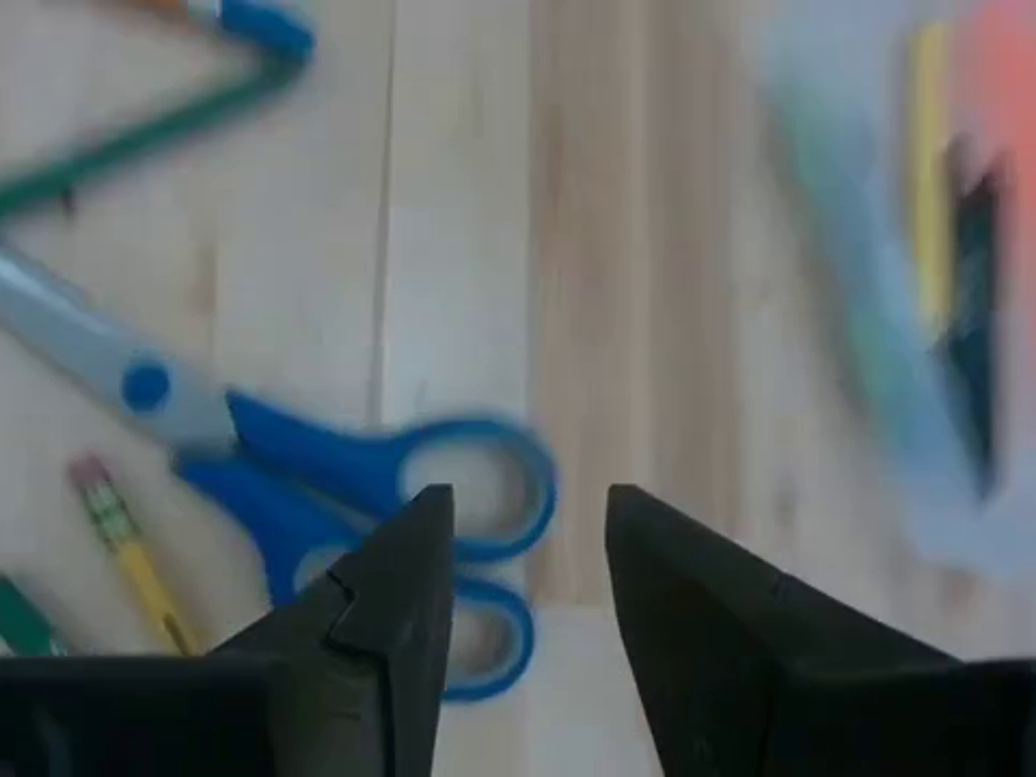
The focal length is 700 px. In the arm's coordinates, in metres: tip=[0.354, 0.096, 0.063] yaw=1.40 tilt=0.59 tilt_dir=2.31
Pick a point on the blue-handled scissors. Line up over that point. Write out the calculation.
Blue-handled scissors: pixel (339, 460)
Going straight down, the gripper lands at: (387, 491)
Offset right in the picture ≈ -0.015 m
Offset up in the picture ≈ 0.008 m
Picture right, in the arm's axes = (cos(yaw), sin(yaw)) = (cos(1.40), sin(1.40)) = (0.170, 0.985)
Picture up, in the arm's axes = (-sin(yaw), cos(yaw)) = (-0.985, 0.170)
Move = offset right * picture right + offset up * picture up = -0.015 * (0.170, 0.985) + 0.008 * (-0.985, 0.170) = (-0.010, -0.013) m
Target = tip + move = (0.354, 0.096) + (-0.010, -0.013) = (0.344, 0.083) m
Length of the move = sqrt((-0.010)^2 + (-0.013)^2) = 0.016 m
Lined up before the move (within 0.02 m)? 0.016 < 0.02, so yes
